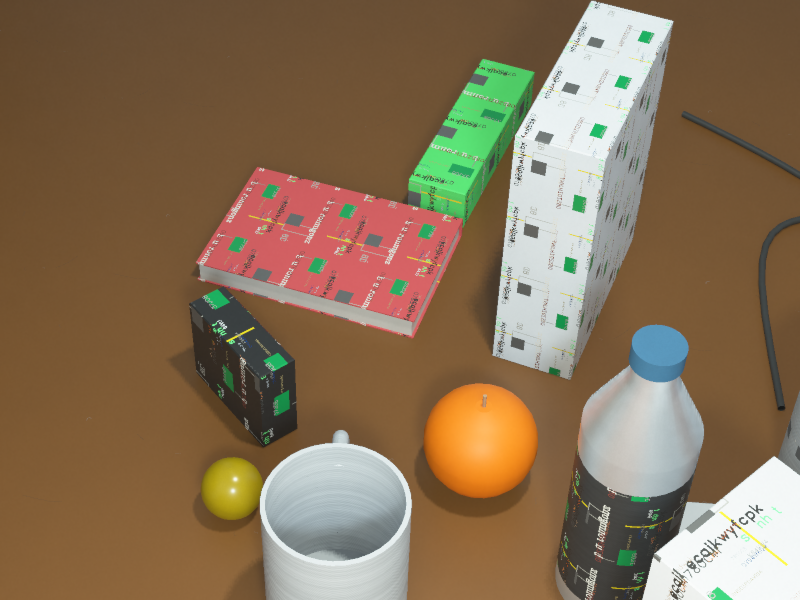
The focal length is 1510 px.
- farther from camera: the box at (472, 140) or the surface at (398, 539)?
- the box at (472, 140)
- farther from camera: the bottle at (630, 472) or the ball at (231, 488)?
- the ball
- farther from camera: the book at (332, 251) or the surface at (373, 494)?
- the book at (332, 251)
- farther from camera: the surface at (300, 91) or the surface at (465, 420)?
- the surface at (300, 91)
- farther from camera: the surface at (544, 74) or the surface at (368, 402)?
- the surface at (544, 74)
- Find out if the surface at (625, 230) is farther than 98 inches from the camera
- nope
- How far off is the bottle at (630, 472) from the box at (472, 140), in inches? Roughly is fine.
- 17 inches
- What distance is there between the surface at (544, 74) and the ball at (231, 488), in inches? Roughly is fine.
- 21 inches
